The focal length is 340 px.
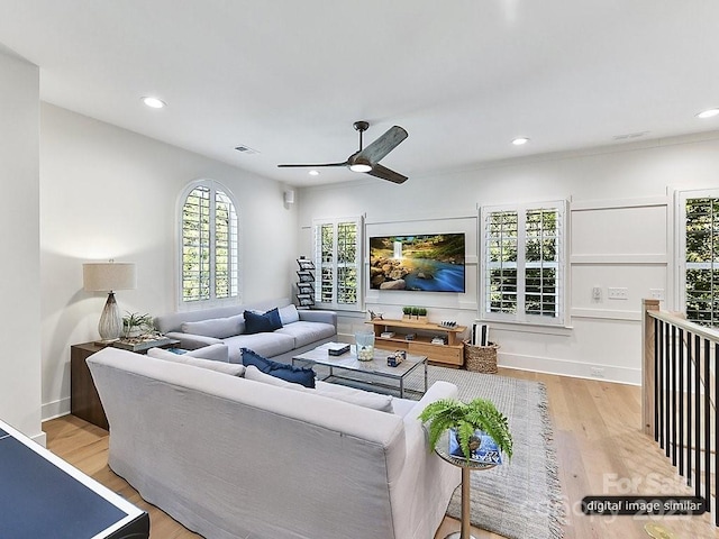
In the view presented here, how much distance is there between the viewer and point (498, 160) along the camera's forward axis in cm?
459

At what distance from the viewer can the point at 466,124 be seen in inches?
135

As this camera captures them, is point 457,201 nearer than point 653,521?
No

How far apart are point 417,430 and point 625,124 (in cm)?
373

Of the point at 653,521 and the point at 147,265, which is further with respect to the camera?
the point at 147,265

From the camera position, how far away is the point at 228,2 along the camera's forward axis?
187 cm

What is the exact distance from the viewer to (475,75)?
8.38 feet

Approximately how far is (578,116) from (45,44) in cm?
424

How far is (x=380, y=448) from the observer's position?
1.19 metres

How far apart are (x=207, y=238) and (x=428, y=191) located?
321 cm

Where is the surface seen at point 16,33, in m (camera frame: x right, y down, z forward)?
(-2.13, -1.47, 2.12)

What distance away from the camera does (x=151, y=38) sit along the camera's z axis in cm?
215

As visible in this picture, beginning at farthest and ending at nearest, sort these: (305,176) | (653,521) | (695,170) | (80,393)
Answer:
1. (305,176)
2. (695,170)
3. (80,393)
4. (653,521)

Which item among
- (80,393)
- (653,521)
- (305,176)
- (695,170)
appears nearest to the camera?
(653,521)

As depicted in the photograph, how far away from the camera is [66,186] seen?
316cm

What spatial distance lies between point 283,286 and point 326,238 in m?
1.12

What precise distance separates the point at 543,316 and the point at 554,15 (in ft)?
11.0

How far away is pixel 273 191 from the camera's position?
5637 mm

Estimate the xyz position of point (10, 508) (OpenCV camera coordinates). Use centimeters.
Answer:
(-71, 49, 70)

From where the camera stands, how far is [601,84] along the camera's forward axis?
2674 mm

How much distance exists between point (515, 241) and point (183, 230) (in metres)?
4.23

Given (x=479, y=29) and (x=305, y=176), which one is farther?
(x=305, y=176)

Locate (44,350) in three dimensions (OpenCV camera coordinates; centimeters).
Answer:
(-277, 72, 300)
